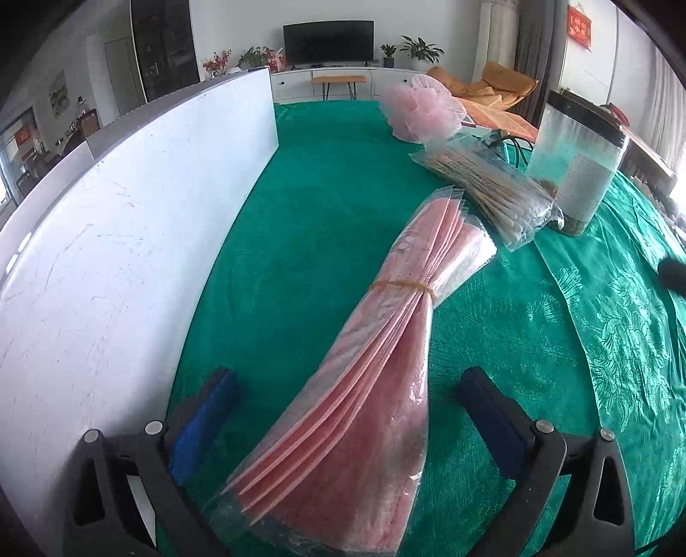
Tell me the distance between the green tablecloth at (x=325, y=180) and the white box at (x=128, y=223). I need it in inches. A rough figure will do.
Roughly 7 in.
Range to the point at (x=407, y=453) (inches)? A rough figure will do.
Roughly 3 in.
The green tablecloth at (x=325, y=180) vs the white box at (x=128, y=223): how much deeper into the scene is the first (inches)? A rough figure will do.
Roughly 6 in.
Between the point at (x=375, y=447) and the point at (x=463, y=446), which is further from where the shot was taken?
The point at (x=463, y=446).
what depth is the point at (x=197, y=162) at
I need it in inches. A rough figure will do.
Roughly 5 in.
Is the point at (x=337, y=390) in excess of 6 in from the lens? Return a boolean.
False
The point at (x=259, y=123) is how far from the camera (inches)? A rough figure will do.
Roughly 8 in.
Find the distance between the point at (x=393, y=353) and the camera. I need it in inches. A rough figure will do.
Roughly 4 in.
